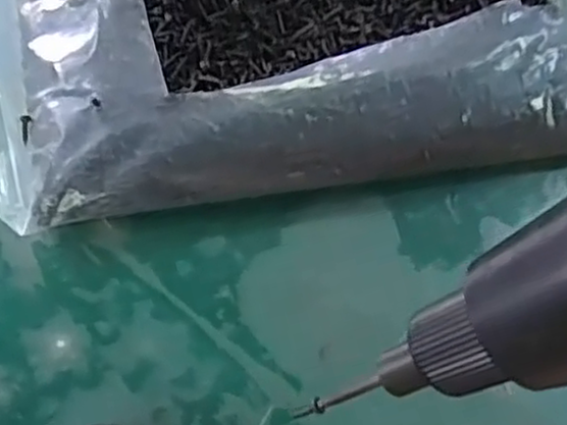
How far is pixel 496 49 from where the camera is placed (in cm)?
37.6

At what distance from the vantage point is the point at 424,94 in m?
0.360

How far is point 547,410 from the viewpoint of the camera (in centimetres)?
32.1

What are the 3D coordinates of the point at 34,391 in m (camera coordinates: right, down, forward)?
(-0.103, 0.074, 0.297)

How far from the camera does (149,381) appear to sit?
12.08 inches

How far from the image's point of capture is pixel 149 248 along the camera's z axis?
1.105 ft

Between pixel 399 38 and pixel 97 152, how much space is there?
0.155 metres

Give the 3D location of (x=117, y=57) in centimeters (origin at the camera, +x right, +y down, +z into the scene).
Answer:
(-7.7, -7.1, 34.8)

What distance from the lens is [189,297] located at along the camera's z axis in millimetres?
327

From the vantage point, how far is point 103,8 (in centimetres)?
36.1

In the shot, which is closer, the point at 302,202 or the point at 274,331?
the point at 274,331

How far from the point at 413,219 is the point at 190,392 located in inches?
5.18

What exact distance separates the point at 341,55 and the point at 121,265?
14.3 cm

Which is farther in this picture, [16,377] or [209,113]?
[209,113]

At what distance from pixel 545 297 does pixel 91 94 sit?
0.241 metres

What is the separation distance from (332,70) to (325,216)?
6.7cm

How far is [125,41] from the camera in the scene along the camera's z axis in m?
0.352

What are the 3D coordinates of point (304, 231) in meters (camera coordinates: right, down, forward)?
(0.009, 0.010, 0.352)

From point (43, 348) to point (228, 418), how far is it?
0.276ft

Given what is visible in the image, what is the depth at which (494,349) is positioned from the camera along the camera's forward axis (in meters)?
0.164
